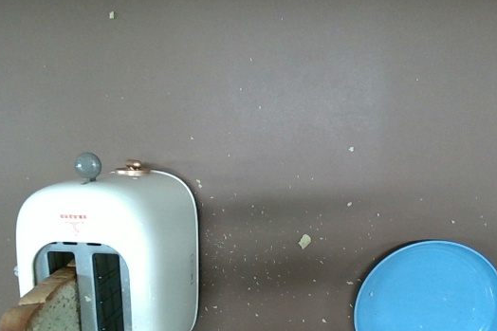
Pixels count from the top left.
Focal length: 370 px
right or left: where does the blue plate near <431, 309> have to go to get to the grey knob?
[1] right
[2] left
2
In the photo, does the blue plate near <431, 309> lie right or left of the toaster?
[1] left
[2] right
2
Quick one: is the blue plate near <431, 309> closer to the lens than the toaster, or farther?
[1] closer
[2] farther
2
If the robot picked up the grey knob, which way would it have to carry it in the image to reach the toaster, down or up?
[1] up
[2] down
2
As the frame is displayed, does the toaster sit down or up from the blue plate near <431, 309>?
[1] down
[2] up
2
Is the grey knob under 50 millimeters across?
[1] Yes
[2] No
1
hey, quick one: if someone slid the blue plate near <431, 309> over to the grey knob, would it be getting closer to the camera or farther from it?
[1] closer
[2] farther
1
